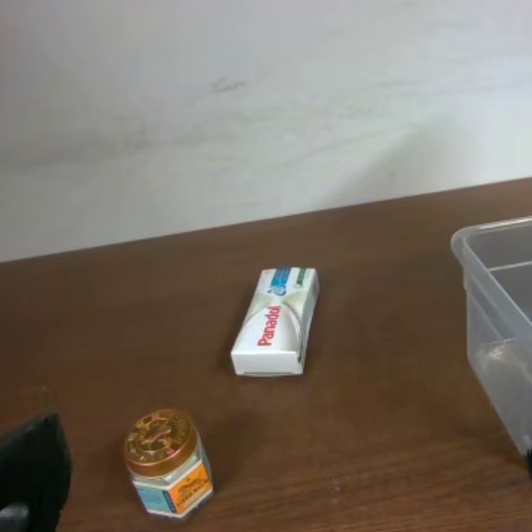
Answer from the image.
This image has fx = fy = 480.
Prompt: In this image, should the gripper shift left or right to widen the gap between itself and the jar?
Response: right

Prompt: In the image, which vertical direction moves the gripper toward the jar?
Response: down

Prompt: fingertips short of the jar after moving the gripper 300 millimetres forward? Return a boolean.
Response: false

